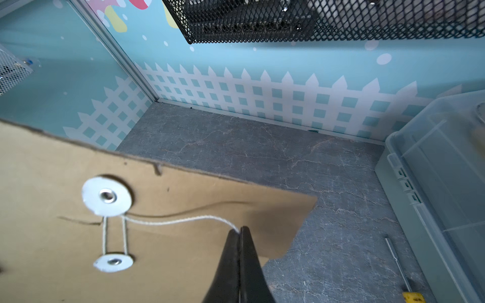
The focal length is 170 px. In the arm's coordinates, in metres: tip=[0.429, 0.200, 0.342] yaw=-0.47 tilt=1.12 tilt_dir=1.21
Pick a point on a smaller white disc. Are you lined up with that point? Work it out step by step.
Smaller white disc: pixel (112, 262)
Spot straight below the gripper: (275, 271)
Error right in the image ≈ -0.093 m
Error up in the image ≈ -0.007 m, ignoring height (the point only appears above the landing spot because of the viewpoint)
Image right, in the arm's axes = (cos(yaw), sin(yaw)) = (cos(-0.47), sin(-0.47)) = (0.892, -0.453)
Image up, in the arm's axes = (-sin(yaw), cos(yaw)) = (0.453, 0.892)
Move = error right · image right + error up · image up = -0.093 · (0.892, -0.453) + (-0.007) · (0.453, 0.892) = (-0.086, 0.036) m
Goal = tip + move = (0.429, 0.200) + (-0.086, 0.036) = (0.343, 0.236) m
Length of the move = √((-0.086)² + 0.036²) = 0.093 m
Lined up (within 0.02 m)? 0.093 ≥ 0.02, so no
